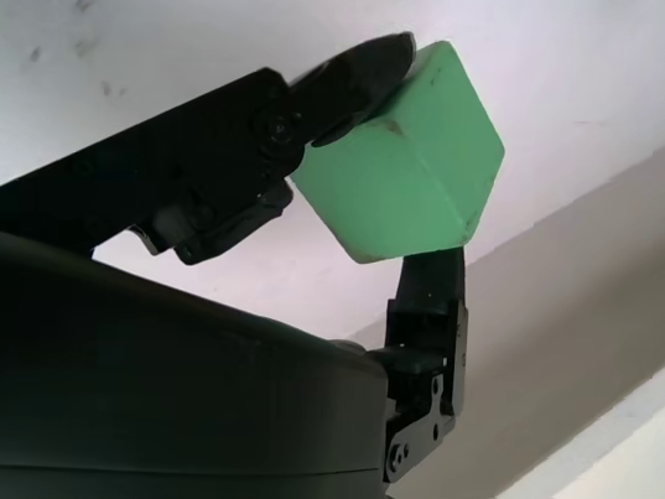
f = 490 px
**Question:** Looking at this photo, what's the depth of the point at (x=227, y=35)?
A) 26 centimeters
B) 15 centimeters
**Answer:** A

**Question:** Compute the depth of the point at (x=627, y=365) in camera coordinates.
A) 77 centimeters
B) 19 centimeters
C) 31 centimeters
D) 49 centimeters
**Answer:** A

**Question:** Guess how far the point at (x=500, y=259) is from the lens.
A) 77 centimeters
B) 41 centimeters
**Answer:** A

